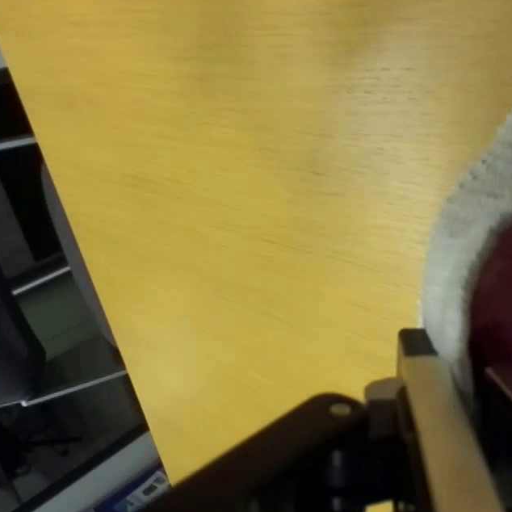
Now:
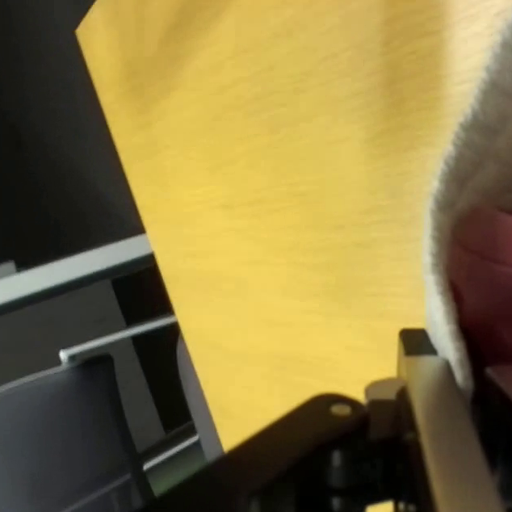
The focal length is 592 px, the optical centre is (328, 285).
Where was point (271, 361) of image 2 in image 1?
[126, 180]
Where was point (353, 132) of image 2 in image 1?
out of view
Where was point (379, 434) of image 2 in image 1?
on the gripper
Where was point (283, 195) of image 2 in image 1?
[131, 19]
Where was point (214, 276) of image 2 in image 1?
[69, 94]
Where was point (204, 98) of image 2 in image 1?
out of view
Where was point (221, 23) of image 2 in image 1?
out of view
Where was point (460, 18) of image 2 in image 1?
out of view
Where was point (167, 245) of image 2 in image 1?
[20, 58]
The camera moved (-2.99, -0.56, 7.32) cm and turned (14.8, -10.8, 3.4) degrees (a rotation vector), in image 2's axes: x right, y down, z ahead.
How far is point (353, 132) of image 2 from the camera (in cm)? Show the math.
Same point in image 1: out of view, so can't triangulate
Estimated depth ≈ 30.3 cm
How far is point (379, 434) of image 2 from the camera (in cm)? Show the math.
Same point in image 1: it moves with the camera, so can't triangulate
Estimated depth ≈ 12.0 cm
